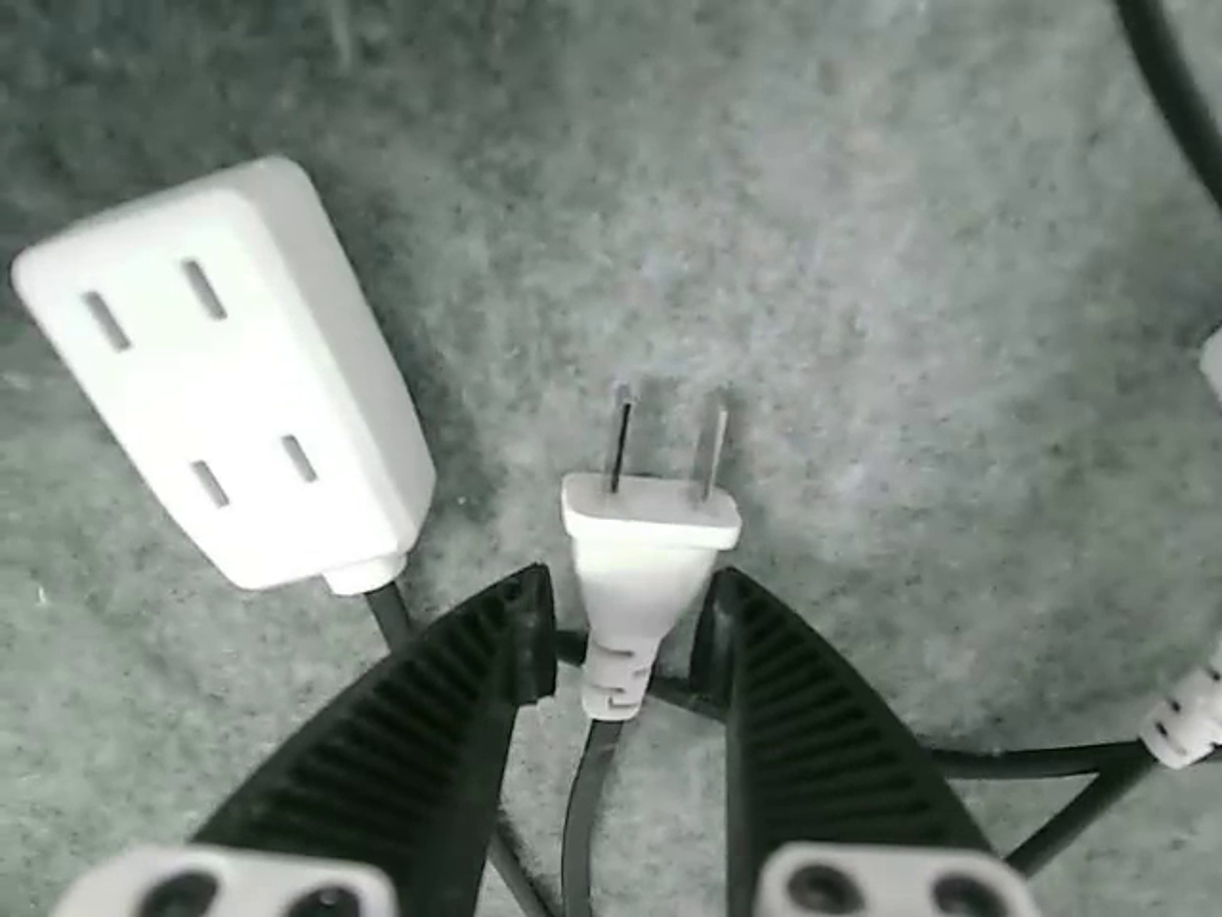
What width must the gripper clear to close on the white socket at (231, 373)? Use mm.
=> Around 33 mm across.
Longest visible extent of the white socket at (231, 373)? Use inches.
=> Probably 1.9 in.
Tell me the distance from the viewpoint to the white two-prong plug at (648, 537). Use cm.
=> The camera is 11.6 cm from the white two-prong plug at (648, 537).
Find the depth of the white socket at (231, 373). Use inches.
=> It's 3.9 in away.
